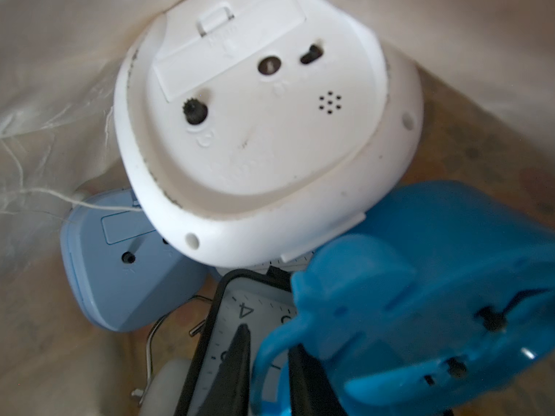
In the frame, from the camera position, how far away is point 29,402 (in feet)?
0.481

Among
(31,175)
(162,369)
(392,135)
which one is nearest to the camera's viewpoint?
(392,135)

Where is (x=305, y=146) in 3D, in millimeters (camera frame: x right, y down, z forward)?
(8, -17, 73)

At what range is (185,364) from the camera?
5.72 inches

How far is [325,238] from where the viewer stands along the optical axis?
76 mm

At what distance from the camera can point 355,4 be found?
0.234ft

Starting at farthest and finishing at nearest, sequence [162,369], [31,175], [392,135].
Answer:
1. [162,369]
2. [31,175]
3. [392,135]

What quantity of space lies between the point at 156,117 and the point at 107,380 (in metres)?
0.154

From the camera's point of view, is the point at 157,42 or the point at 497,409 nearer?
the point at 157,42

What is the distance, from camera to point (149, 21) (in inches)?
3.40

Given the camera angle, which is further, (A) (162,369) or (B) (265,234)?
(A) (162,369)

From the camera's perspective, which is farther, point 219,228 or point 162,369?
point 162,369

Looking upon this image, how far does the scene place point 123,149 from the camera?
82mm

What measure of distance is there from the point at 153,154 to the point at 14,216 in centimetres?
11.4

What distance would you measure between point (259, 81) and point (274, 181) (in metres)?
0.032

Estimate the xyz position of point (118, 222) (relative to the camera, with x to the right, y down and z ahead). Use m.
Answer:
(-0.102, 0.008, 0.152)

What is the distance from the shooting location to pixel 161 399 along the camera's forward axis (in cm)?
13.4

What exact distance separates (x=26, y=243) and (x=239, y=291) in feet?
0.451

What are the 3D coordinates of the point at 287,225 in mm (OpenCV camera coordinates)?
(3, 5, 71)

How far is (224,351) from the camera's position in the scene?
128mm

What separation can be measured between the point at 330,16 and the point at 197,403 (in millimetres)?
165

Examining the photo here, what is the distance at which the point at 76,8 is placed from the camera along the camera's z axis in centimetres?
7.2

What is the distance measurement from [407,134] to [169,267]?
0.556ft
